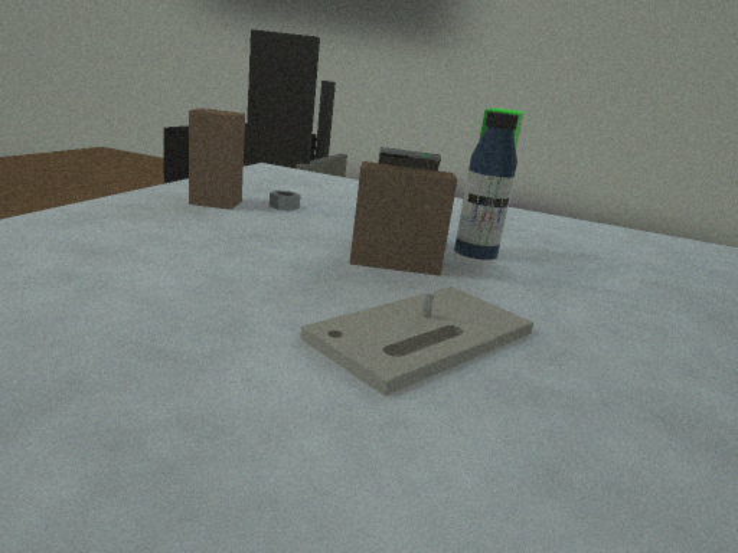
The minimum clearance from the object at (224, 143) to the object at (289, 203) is 3 centimeters.
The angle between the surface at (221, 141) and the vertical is 0 deg.
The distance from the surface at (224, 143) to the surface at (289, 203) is 10 centimeters.
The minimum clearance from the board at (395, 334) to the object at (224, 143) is 30 centimeters.
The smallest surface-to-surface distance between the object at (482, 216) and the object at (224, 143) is 25 centimeters.
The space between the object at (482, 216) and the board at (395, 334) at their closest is 12 centimeters.
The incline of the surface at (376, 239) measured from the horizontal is 90 deg.
